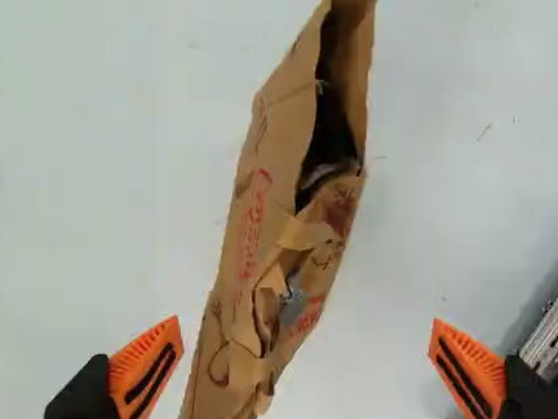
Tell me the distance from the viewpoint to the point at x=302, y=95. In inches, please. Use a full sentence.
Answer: Measured from the camera, the point at x=302, y=95 is 7.7 in away.
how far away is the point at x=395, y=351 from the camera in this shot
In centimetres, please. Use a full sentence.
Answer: Along the camera's viewing axis, the point at x=395, y=351 is 51.5 cm out.
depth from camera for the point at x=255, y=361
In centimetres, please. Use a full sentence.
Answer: In this image, the depth of the point at x=255, y=361 is roughly 22.1 cm.
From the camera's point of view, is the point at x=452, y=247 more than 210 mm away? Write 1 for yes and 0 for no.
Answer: 1
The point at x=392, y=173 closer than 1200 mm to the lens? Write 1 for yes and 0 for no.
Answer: 1
